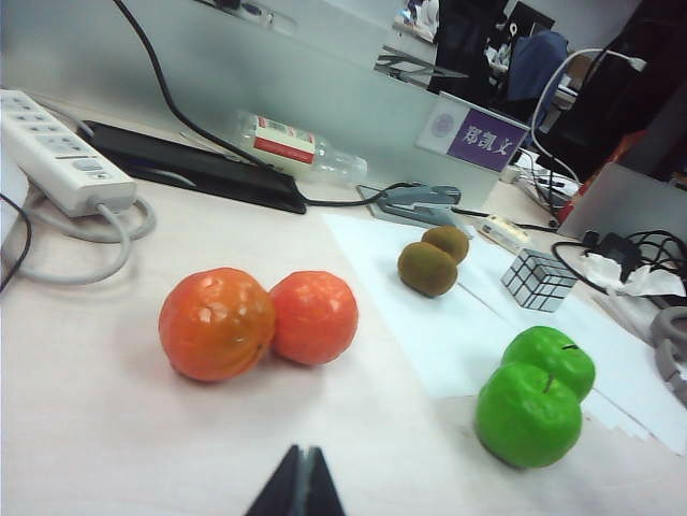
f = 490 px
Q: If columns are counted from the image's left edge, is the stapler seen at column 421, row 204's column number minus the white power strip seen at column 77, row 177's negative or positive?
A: positive
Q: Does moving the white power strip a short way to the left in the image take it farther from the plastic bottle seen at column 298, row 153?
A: yes
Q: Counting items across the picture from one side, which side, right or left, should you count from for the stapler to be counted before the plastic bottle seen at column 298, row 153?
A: right
